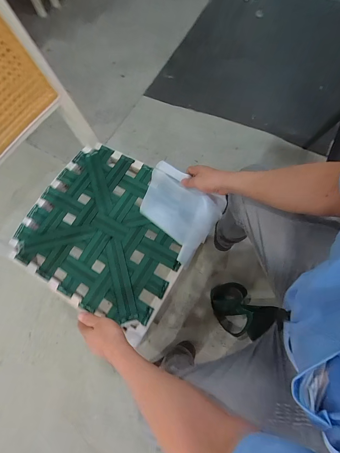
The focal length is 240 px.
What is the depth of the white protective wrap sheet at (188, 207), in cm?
65.0
